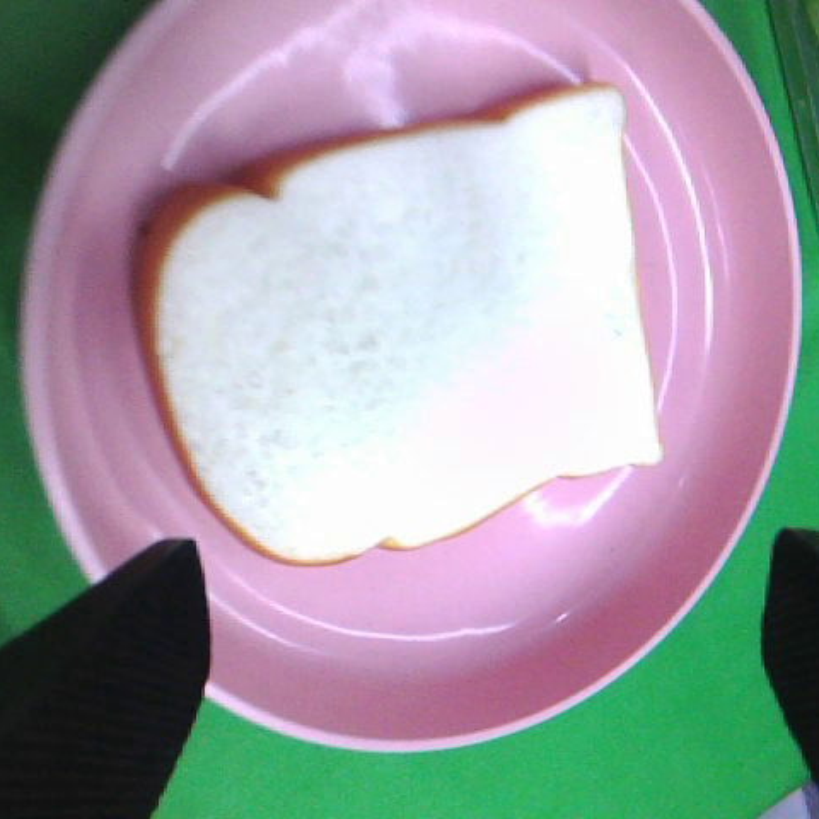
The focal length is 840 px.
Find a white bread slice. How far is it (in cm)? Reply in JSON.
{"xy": [391, 323], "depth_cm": 19.8}
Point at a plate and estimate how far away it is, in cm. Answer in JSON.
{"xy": [459, 640], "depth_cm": 24.7}
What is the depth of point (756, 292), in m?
0.262
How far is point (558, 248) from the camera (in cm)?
21.7
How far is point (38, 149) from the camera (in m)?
0.178
